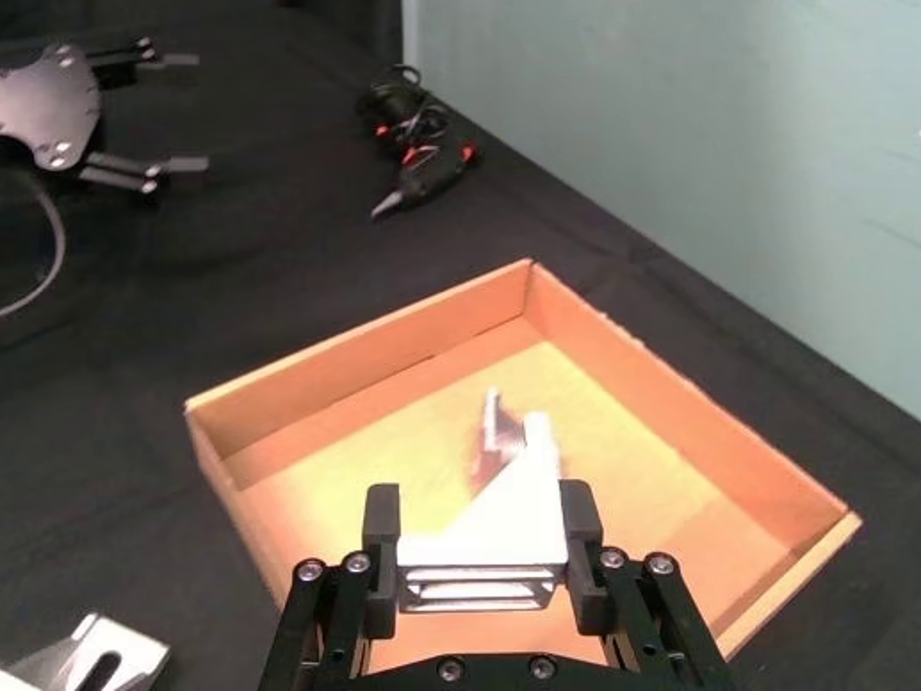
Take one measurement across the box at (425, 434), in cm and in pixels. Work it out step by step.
Real size: about 26.5 cm
Edges: (187, 407), (812, 479)
Size in the image = sqrt((812 - 187)^2 + (479 - 407)^2) = 629 px
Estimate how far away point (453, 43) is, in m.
1.071
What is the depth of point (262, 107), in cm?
60.6
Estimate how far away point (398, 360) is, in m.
0.368
